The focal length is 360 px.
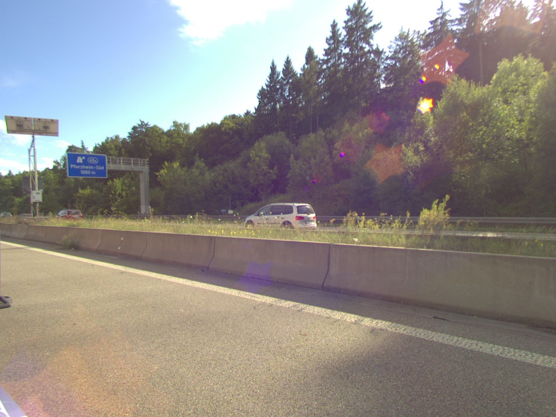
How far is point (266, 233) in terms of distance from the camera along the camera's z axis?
953cm

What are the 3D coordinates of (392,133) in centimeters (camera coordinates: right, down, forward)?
(1290, -821, 4088)

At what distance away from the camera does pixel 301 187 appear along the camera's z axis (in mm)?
46363

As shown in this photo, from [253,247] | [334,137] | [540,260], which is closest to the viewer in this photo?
[540,260]

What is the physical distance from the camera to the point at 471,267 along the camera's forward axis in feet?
16.9

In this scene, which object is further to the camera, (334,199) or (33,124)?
(334,199)

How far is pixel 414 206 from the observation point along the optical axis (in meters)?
28.2

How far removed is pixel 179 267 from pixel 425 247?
21.2 ft

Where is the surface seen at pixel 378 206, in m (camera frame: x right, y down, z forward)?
(8.43, -0.17, 30.57)

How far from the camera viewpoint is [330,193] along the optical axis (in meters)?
35.0

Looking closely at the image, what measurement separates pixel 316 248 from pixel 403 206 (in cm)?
2186

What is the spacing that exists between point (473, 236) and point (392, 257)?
73.7 inches

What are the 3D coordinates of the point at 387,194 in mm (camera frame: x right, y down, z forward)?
(8872, -1111, 29545)

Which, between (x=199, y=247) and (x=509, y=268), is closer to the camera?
(x=509, y=268)

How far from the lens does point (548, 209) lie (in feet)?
73.6

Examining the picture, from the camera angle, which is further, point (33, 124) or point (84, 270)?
point (33, 124)

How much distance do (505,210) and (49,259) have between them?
83.0 ft

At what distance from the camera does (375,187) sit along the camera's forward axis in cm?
3064

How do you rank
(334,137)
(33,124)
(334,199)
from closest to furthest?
(33,124), (334,199), (334,137)

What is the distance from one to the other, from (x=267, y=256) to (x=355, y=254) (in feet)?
6.96

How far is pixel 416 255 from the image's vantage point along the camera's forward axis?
5.72m

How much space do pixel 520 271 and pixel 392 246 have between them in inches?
80.9

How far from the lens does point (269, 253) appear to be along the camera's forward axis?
7.85 meters
